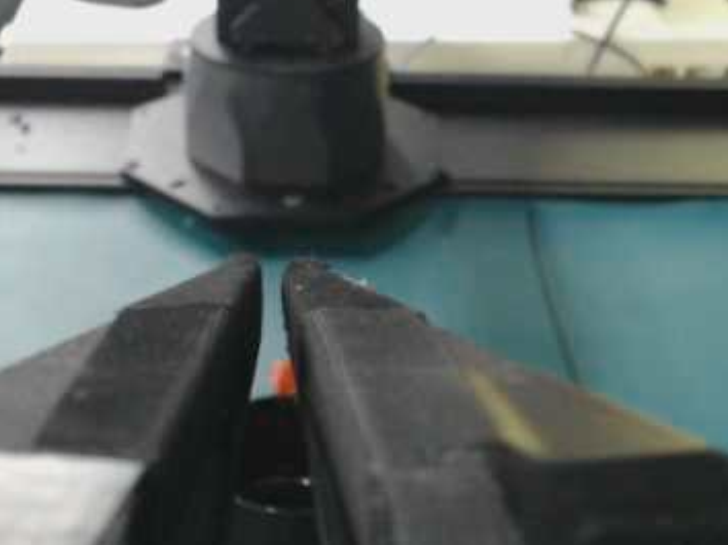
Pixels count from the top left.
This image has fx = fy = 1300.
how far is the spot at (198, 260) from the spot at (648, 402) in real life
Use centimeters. Around 27.2 cm.
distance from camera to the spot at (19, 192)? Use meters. I'd say 0.823 m.
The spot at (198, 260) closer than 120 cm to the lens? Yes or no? yes
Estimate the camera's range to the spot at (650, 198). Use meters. It's roughly 0.836 m from the lens.
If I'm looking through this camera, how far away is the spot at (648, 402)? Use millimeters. About 637 mm.
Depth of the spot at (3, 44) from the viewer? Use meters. 1.141 m from the camera.
